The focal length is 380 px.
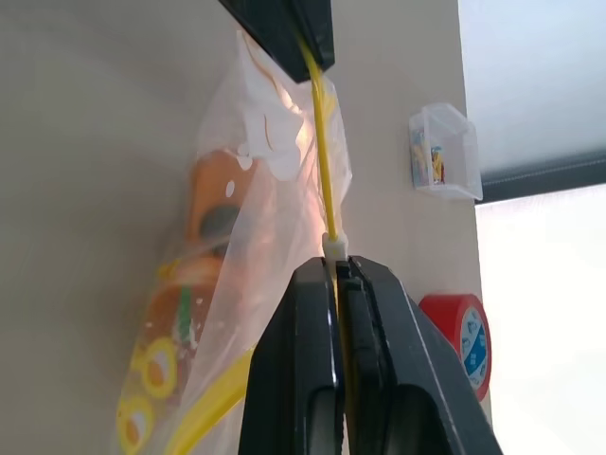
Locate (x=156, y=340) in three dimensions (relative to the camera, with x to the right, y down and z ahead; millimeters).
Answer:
(-64, 50, 166)

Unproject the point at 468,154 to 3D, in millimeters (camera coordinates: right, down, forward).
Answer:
(232, -103, 504)

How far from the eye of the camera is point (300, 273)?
0.08 metres

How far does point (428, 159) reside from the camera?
1.465 feet

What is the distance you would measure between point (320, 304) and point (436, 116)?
1.485 ft

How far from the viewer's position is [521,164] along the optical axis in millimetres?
818

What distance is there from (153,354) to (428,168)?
0.38 meters

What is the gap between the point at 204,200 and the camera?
0.659ft

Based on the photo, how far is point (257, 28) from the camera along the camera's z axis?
9.0 cm

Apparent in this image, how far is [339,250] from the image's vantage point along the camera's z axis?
0.323 feet

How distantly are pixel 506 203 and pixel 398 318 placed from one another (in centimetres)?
89.1

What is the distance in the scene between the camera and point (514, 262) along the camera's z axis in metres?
0.80

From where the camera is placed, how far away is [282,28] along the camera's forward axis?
9.2 centimetres

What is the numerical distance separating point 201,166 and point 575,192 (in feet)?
2.75

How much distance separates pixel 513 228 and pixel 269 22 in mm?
872

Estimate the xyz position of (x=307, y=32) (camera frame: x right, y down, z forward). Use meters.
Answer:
(0.002, -0.050, 0.093)

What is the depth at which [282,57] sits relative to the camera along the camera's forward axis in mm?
100
